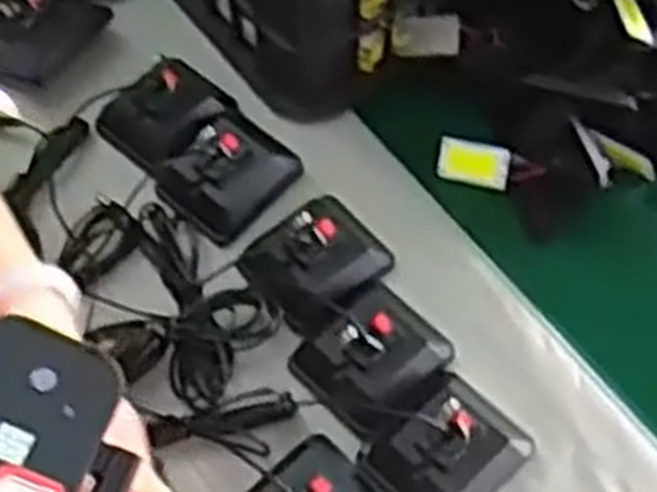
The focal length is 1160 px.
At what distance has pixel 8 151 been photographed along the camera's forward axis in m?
0.781

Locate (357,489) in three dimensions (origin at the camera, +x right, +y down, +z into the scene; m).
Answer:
(0.015, 0.133, 0.638)

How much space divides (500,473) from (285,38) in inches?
11.87

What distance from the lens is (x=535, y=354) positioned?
27.65 inches

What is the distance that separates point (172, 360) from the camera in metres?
0.694

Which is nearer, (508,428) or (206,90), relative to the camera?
(508,428)

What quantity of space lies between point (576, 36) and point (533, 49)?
0.094 feet

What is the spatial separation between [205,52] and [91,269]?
0.640 ft

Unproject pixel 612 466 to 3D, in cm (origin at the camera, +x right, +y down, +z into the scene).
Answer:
(15.9, 12.4, 66.6)

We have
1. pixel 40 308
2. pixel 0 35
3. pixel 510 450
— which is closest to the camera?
pixel 40 308

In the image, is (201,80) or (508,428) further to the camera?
(201,80)

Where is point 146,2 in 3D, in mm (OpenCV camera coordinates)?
(-133, -178, 840)

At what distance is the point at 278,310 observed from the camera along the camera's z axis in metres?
0.697

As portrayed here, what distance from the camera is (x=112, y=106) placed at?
788mm

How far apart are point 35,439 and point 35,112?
1.672 ft

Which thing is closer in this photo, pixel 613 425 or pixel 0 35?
pixel 613 425

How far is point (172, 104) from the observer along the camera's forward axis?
0.772 m

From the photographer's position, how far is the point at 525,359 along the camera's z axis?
69.9 cm

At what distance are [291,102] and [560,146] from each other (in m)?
0.182

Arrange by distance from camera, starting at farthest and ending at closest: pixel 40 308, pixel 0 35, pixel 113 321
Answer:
pixel 0 35
pixel 113 321
pixel 40 308

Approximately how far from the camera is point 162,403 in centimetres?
69.1

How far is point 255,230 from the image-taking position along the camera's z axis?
2.434 ft

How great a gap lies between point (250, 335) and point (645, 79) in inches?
12.49
